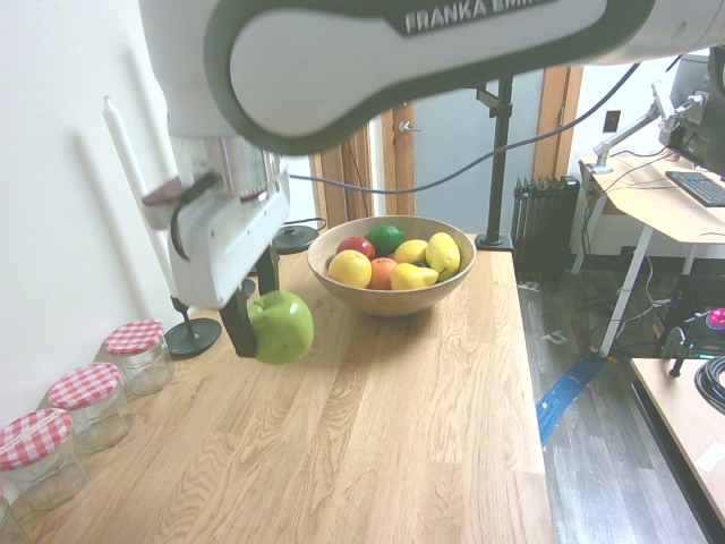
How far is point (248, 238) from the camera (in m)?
0.41
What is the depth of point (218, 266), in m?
0.35
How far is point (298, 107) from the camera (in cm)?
24.8
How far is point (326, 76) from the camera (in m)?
0.24
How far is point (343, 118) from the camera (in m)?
0.26
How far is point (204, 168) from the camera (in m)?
0.36
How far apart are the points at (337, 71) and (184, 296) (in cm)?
21.3
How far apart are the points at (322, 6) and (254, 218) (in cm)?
22.0
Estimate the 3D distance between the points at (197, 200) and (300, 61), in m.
0.15
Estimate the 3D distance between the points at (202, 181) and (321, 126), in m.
0.14
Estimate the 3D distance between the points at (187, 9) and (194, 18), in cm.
0.6
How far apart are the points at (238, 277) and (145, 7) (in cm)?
20.9
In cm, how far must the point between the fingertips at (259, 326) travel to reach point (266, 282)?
4.9
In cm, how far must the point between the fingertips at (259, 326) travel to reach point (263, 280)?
5.1
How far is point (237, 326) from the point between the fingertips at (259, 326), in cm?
5.6
